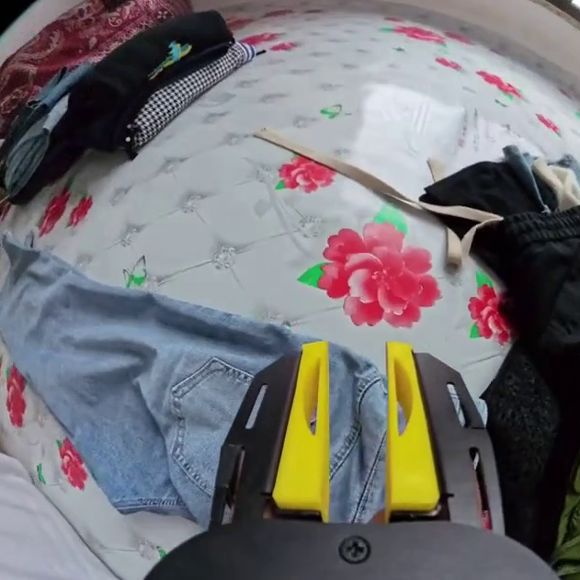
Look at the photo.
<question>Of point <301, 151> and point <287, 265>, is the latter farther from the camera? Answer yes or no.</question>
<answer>No.</answer>
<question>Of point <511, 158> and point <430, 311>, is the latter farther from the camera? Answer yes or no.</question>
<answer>No.</answer>
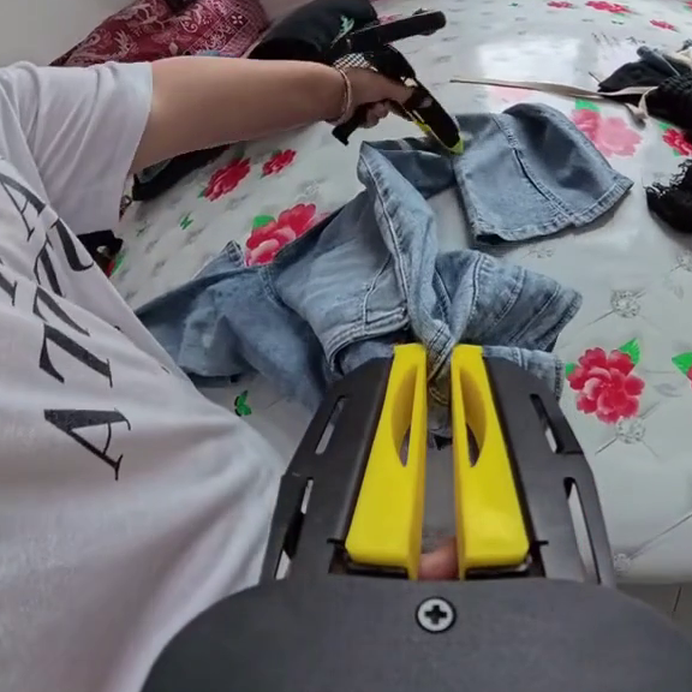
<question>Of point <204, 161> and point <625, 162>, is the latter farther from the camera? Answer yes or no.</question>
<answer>No.</answer>
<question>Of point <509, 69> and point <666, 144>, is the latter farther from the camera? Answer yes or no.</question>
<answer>No.</answer>
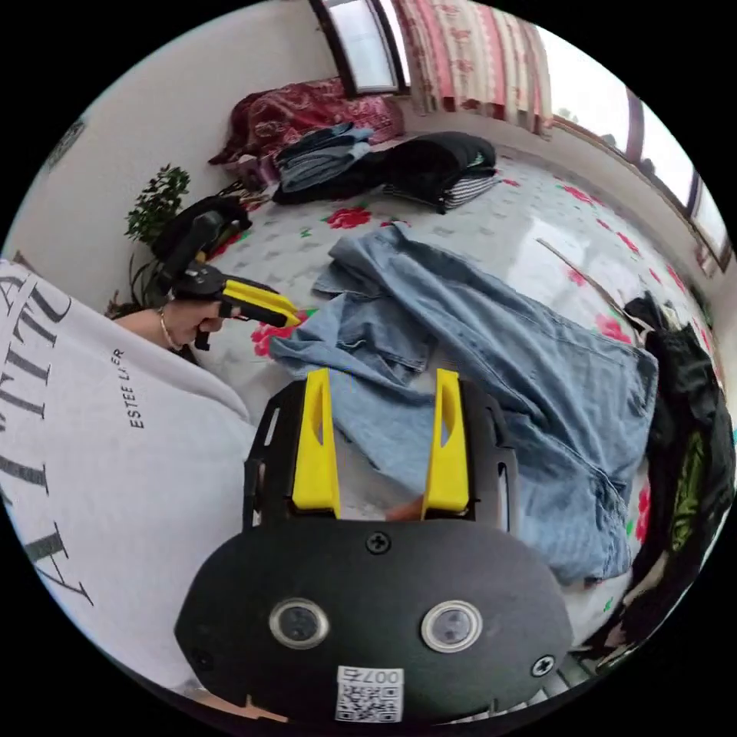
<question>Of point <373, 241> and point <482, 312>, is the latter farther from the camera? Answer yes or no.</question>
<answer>No.</answer>
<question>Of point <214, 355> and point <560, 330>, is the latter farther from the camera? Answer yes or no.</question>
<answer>No.</answer>
